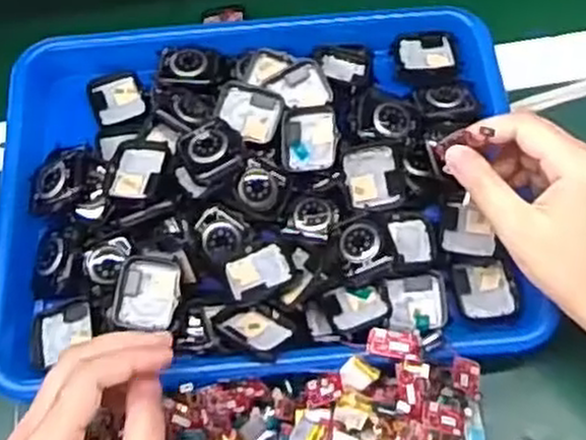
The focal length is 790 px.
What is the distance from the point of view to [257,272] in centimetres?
47.2

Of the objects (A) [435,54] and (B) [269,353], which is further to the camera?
(A) [435,54]

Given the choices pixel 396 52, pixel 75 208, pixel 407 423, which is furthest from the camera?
pixel 396 52

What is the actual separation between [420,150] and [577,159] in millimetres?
112

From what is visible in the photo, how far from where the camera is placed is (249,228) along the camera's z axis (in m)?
0.484

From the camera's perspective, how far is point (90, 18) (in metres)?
0.875

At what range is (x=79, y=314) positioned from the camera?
479 millimetres

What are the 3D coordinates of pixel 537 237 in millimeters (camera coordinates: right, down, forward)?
(129, 9, 417)

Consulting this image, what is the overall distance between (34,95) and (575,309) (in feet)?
1.198

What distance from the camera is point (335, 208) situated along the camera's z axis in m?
0.492

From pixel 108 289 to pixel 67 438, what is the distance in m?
0.127

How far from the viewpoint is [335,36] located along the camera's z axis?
541 millimetres

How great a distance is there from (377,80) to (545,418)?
236 mm

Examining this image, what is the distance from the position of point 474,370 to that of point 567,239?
0.288ft

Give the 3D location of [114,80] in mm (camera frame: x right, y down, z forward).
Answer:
(-125, -98, 548)

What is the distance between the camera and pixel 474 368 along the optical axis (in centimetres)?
43.9

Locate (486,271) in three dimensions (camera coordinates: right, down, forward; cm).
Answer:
(11.5, 3.0, 47.3)

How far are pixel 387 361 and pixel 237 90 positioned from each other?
19.4cm

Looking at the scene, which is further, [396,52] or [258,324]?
[396,52]

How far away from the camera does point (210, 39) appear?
53.6 centimetres

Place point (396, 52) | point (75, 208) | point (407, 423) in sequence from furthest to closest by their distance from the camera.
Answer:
point (396, 52)
point (75, 208)
point (407, 423)

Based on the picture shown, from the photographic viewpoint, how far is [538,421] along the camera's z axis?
45.7 centimetres

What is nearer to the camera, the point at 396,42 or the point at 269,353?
the point at 269,353
